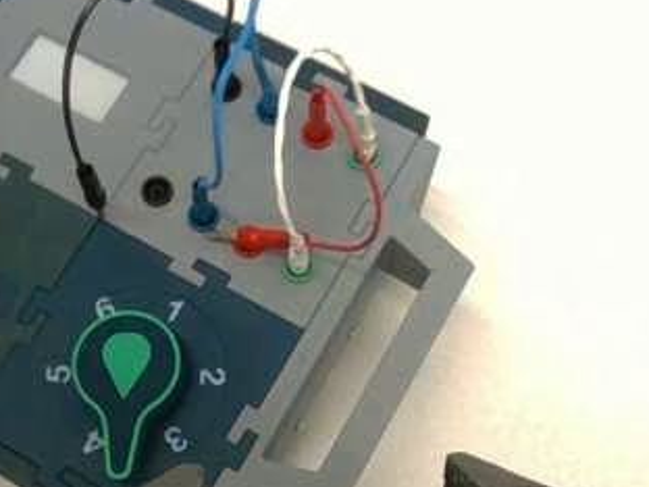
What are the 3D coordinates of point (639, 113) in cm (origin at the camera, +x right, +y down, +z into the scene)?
(16.9, -6.9, 49.5)

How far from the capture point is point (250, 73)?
1.308 ft

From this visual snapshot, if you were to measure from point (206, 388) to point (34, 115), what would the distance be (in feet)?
0.481

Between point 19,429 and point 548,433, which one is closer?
point 19,429

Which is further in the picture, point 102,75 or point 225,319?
point 102,75

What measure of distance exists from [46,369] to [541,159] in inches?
11.03

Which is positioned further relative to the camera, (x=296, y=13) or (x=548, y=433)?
(x=296, y=13)

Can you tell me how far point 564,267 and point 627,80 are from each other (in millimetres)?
117

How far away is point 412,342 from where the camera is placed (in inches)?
13.96

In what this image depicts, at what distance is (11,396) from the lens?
345mm

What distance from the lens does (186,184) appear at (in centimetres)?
38.0

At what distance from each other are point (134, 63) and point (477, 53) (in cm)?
20.0

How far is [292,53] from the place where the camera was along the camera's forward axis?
40.3 cm

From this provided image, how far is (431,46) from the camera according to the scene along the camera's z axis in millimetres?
507

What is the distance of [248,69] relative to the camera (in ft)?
1.310

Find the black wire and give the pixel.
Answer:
(67,90)

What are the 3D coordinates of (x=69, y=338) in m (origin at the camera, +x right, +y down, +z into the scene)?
(-0.104, 0.039, 0.354)

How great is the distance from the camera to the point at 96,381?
327 mm
